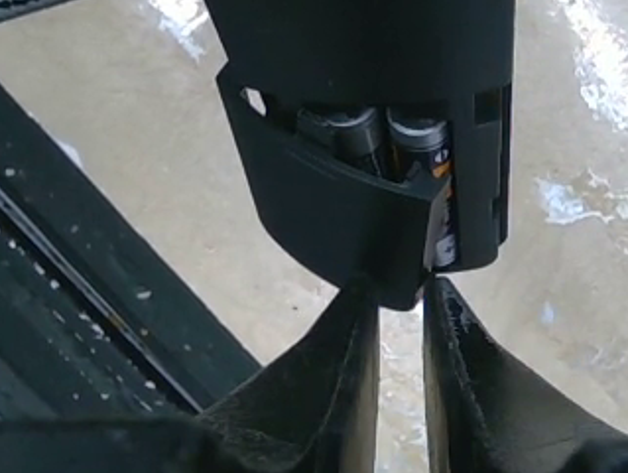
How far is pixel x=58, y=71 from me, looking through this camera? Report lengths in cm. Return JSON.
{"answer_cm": 31.0}
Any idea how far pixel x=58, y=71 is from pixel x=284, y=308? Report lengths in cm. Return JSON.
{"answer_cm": 12.9}
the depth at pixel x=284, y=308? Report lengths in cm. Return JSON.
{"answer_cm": 32.8}
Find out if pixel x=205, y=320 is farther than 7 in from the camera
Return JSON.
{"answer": true}
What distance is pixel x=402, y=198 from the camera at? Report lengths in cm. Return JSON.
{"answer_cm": 11.7}
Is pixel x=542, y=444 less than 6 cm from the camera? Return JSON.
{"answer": false}
